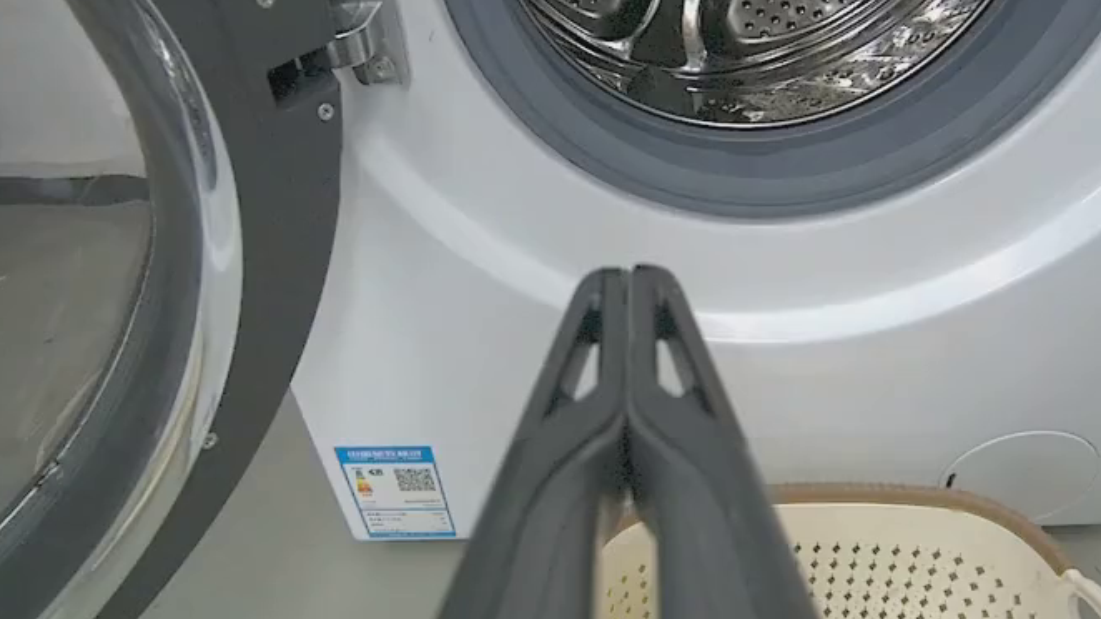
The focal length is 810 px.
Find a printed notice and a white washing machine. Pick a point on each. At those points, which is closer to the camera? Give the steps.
Printed notice: pixel (393, 475), depth ≈ 57.3 cm
White washing machine: pixel (215, 12), depth ≈ 29.9 cm
Depths: 29.9 < 57.3
Answer: white washing machine
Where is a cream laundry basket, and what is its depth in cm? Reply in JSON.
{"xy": [947, 586], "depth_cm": 52.6}
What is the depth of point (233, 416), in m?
0.36
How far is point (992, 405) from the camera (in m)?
0.53
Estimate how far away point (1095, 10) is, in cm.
38.8
